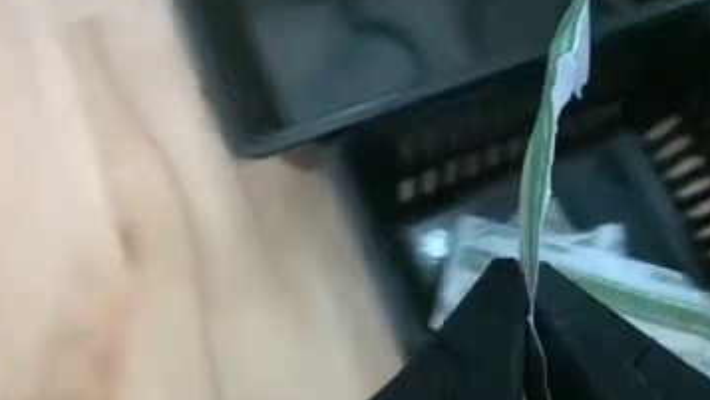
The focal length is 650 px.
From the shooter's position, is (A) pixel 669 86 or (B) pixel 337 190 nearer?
(B) pixel 337 190

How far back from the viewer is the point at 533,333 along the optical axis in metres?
0.083

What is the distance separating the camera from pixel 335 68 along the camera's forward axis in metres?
0.210

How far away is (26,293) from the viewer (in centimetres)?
19.1

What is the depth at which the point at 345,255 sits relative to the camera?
0.191 meters

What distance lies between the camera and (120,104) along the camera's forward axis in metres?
0.209

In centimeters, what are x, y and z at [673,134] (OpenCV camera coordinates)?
(9.6, -2.0, 18.3)

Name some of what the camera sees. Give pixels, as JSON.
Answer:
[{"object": "green-striped packet", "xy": [557, 96]}]

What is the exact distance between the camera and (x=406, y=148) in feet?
0.538

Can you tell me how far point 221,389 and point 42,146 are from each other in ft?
0.294

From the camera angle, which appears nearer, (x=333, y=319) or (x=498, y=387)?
(x=498, y=387)

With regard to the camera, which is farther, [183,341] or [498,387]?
[183,341]

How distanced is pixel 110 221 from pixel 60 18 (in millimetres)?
71

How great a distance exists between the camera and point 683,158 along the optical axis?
183mm

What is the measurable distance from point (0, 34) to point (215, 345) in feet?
0.393

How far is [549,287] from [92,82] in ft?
0.553

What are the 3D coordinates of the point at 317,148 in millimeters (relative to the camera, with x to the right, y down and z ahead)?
(-8, -12, 150)

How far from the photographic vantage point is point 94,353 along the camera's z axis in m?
0.185
